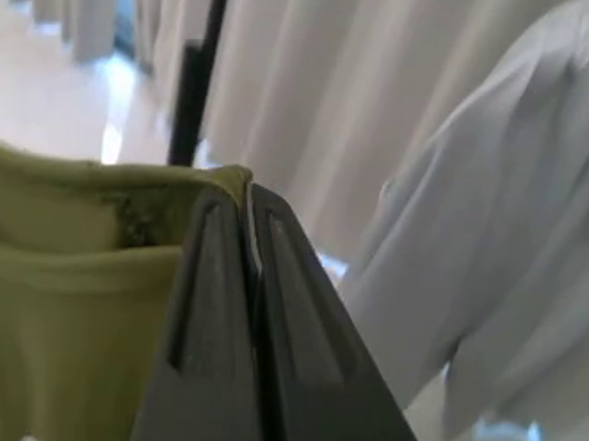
What is the distance between the camera and the spot at (477, 59)? I need it in m. -> 1.14 m
Camera-to-spot at (534, 413) range? I need it in m. -> 1.31 m
Please compare the spot at (98, 96) and the spot at (321, 20) and say which is nearer to the camera. -> the spot at (321, 20)
